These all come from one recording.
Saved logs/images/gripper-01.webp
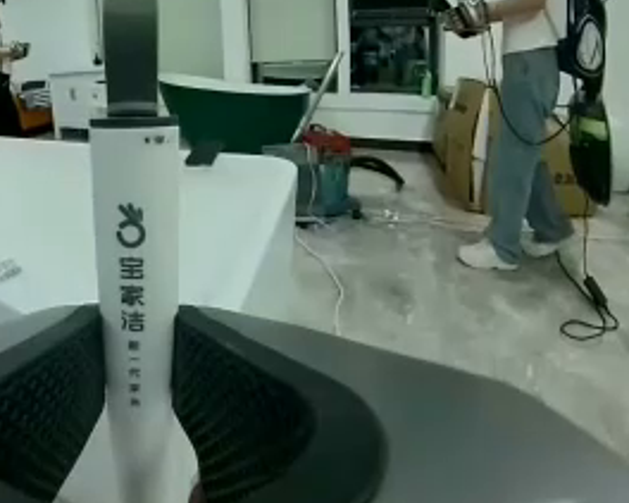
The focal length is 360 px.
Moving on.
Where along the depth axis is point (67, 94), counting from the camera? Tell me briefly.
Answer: 8.5 ft from the camera.
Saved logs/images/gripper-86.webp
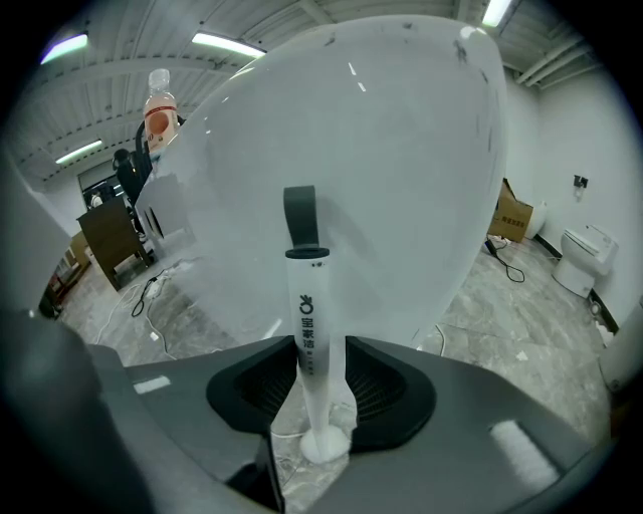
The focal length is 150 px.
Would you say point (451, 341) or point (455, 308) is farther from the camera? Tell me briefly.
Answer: point (455, 308)
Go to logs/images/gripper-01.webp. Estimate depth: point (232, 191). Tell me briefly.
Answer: I'd estimate 2.5 ft.
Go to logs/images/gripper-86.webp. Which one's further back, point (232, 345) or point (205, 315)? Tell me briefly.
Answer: The farther one is point (205, 315).
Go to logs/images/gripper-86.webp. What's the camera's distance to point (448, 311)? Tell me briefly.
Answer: The depth is 1.6 ft.
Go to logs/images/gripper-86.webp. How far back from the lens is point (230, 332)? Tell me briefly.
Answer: Approximately 1.6 ft.
